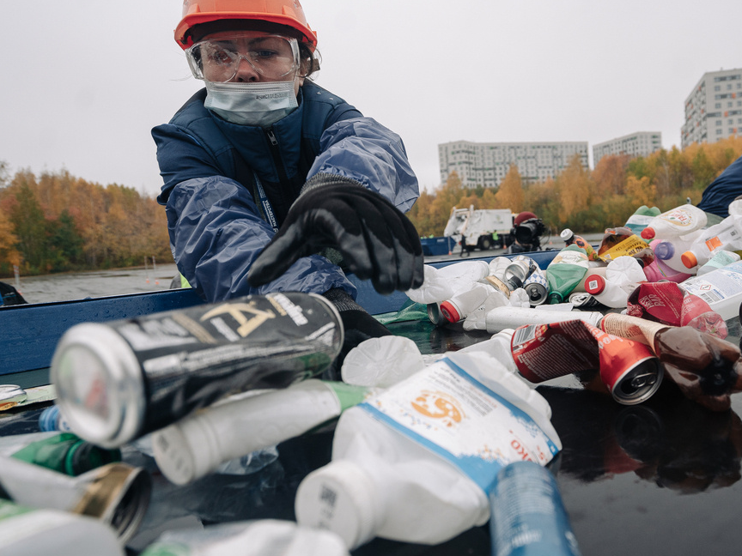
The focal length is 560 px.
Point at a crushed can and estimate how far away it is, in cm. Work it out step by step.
Location: (187, 360)
Edges: (57, 393), (340, 321)
Size in the image = sqrt((340 - 57)**2 + (393 - 321)**2) = 292 px
True size ~ 17.8 cm
Depth = focal length * true size / size in the image = 560 * 17.8 / 292 = 34.1 cm
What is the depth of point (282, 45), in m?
0.91
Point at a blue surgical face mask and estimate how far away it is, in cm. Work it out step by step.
Location: (252, 101)
Edges: (206, 101), (298, 102)
Size in the image = sqrt((298 - 206)**2 + (102 - 101)**2) = 92 px
True size ~ 14.6 cm
Depth = focal length * true size / size in the image = 560 * 14.6 / 92 = 88.9 cm
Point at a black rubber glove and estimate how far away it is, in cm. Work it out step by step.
Location: (346, 233)
Edges: (280, 227), (420, 246)
Size in the image = sqrt((420 - 280)**2 + (246 - 227)**2) = 141 px
True size ~ 13.9 cm
Depth = focal length * true size / size in the image = 560 * 13.9 / 141 = 55.2 cm
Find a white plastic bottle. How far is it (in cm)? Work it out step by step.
Location: (425, 453)
Edges: (300, 522), (537, 393)
Size in the image = sqrt((537 - 300)**2 + (522 - 393)**2) = 270 px
True size ~ 18.5 cm
Depth = focal length * true size / size in the image = 560 * 18.5 / 270 = 38.4 cm
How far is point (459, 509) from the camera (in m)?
0.36
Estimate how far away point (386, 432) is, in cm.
39.2
